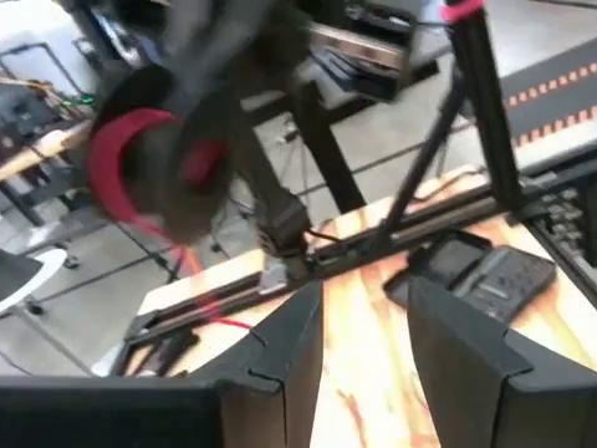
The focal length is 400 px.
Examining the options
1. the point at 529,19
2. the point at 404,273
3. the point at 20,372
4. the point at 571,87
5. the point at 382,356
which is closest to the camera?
the point at 382,356

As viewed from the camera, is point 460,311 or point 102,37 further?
point 102,37

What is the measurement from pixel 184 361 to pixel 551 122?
7.388 feet

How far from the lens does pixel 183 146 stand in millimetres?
182

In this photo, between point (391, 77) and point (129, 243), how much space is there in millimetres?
3674

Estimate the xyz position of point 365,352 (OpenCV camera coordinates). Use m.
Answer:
(0.091, 0.174, 0.538)

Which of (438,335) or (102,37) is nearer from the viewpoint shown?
(438,335)

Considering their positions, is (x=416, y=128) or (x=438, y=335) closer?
(x=438, y=335)

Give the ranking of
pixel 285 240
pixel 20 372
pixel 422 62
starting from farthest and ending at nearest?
pixel 20 372 > pixel 422 62 > pixel 285 240

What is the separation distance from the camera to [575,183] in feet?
1.94

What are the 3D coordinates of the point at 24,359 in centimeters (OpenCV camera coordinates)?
(-179.6, 88.9, 277.9)

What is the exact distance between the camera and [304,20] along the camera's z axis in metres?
0.19

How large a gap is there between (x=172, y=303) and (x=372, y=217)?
450 millimetres

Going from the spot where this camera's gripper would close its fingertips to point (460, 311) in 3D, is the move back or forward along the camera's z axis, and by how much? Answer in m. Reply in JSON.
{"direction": "back", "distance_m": 0.028}

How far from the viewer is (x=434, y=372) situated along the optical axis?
0.274 ft

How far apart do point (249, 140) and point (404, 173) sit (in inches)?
78.42

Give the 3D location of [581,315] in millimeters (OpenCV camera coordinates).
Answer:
(325, 105, 433)

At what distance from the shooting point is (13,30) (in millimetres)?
3725

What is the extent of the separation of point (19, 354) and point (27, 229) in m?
1.16

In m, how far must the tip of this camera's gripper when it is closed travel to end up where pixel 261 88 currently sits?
0.14

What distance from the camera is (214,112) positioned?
0.19 m

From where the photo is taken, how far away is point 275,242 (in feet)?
2.19

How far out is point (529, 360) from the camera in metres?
0.06

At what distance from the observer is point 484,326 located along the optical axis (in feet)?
0.24

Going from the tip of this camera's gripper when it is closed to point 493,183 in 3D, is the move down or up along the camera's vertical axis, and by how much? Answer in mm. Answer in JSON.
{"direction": "up", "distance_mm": 84}

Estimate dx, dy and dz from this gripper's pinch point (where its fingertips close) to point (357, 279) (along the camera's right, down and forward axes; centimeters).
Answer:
(8.0, 7.2, 55.8)

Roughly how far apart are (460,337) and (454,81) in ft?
1.78
